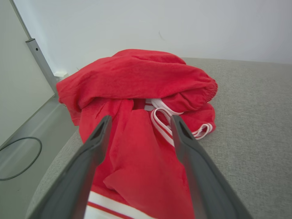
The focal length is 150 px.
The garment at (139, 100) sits 0.194 m from the camera.
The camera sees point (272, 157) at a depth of 0.163 m.
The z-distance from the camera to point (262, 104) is 0.222 m.
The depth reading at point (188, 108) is 0.193 m.
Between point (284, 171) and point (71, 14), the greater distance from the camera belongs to point (71, 14).
